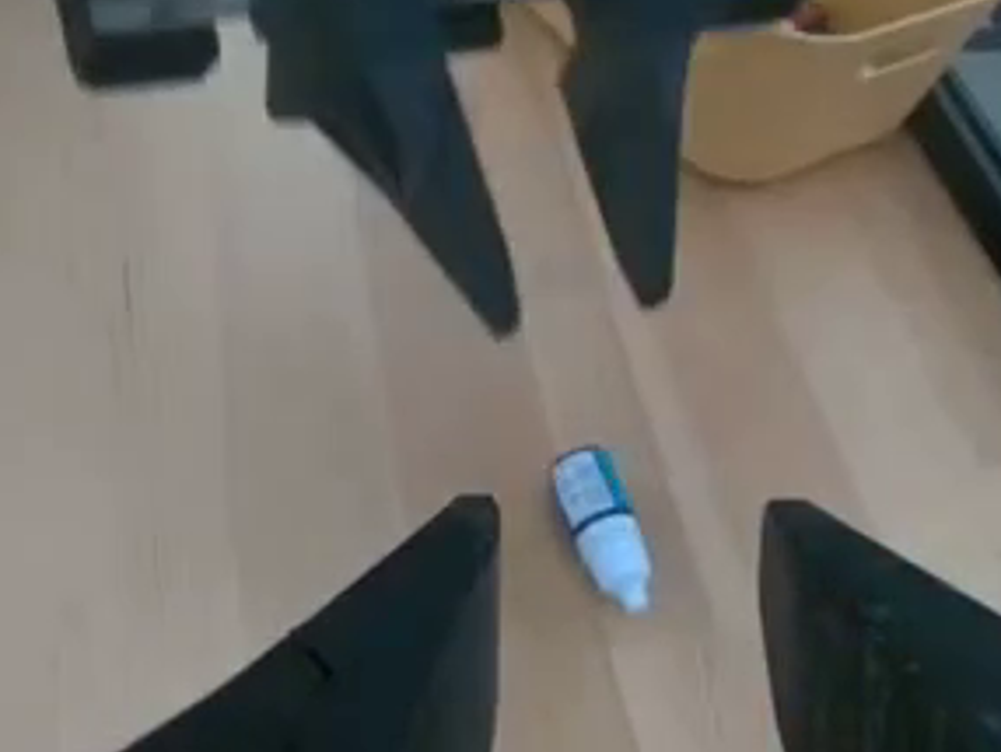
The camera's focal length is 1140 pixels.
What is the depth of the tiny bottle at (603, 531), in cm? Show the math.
Physical size ≈ 4.9 cm
Edge pixels: (572, 449), (634, 609)
Apparent size = √((634 − 572)² + (609 − 449)²) = 172 px
Depth = focal length × physical size ÷ apparent size = 1140 × 4.9 ÷ 172 = 32.5 cm
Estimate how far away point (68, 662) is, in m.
0.278
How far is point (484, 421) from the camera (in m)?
0.347
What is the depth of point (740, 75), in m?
0.394
